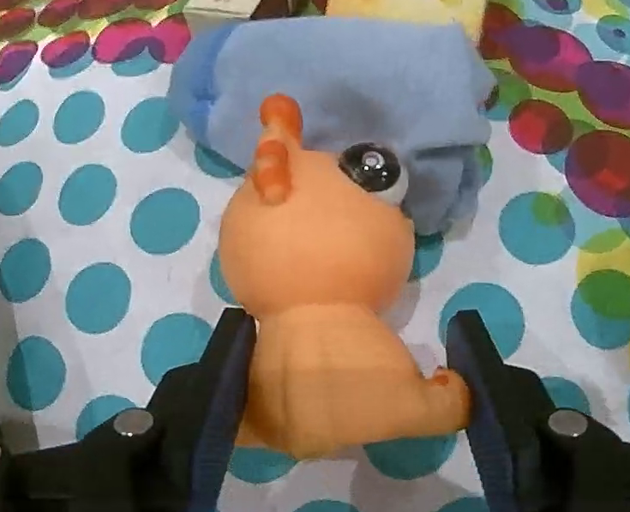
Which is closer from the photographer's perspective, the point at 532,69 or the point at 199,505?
the point at 199,505

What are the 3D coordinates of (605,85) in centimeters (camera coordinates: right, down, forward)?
(10.9, -6.1, 16.8)

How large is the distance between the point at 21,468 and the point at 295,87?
0.114 m

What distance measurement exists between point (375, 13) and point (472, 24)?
0.032 metres

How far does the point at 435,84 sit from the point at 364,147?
0.092 ft

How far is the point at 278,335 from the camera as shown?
4.07 inches

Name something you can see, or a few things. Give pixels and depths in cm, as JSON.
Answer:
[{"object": "rolled blue sock", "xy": [340, 93], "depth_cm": 13.1}, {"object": "orange toy dinosaur", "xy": [323, 275], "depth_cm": 10.3}]

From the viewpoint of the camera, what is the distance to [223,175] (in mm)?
172

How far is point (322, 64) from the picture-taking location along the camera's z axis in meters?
0.133

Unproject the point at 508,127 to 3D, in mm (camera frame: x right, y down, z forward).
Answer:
(66, -43, 166)

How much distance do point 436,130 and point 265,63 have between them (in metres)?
0.055

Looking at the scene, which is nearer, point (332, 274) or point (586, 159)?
point (332, 274)

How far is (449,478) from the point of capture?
12.7 centimetres

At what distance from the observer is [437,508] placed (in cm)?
12.4

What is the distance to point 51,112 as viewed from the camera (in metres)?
0.195

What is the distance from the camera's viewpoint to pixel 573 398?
13.0cm

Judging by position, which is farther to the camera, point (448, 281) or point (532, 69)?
point (532, 69)

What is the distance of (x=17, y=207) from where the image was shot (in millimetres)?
178
